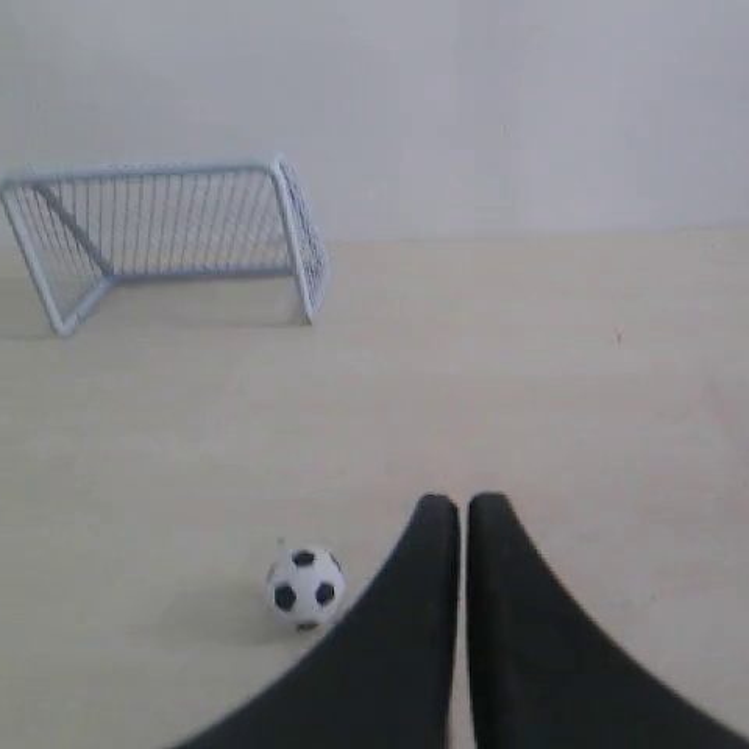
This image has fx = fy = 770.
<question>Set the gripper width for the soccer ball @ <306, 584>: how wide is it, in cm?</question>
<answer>3.4 centimeters</answer>
